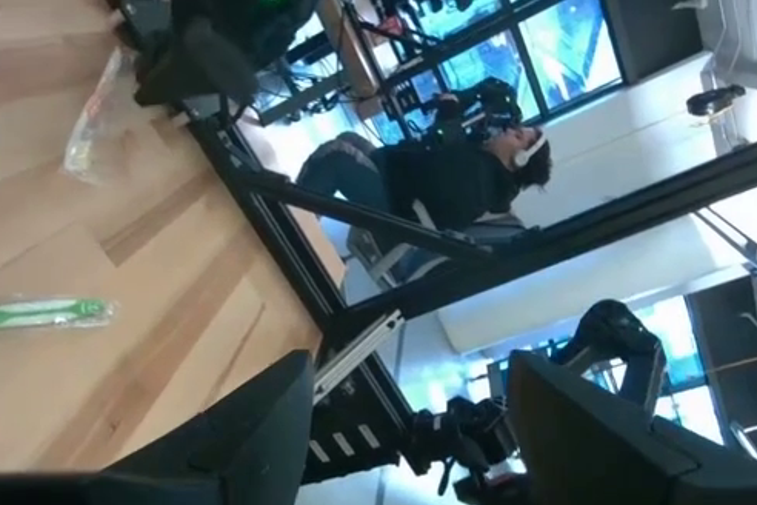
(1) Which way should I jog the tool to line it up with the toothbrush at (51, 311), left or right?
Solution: left
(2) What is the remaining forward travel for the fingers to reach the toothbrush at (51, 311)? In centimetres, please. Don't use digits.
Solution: nineteen centimetres
